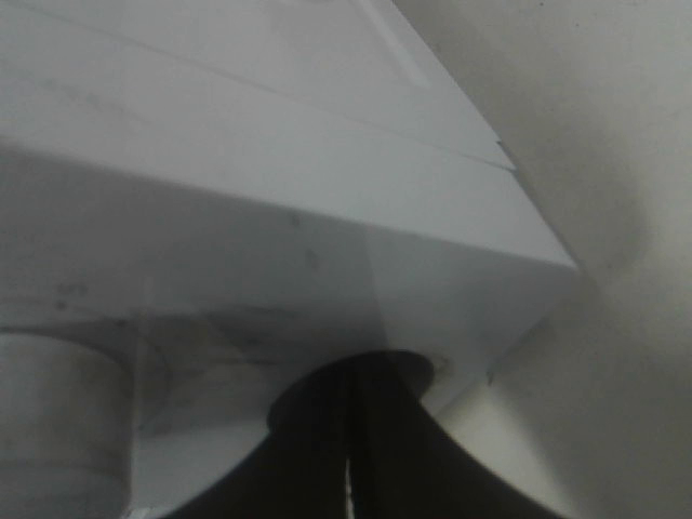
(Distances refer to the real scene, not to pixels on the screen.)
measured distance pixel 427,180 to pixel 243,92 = 36 mm
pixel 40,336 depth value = 72 mm
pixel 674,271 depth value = 111 mm
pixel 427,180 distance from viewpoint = 100 mm
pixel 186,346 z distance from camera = 84 mm
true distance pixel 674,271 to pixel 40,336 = 114 mm
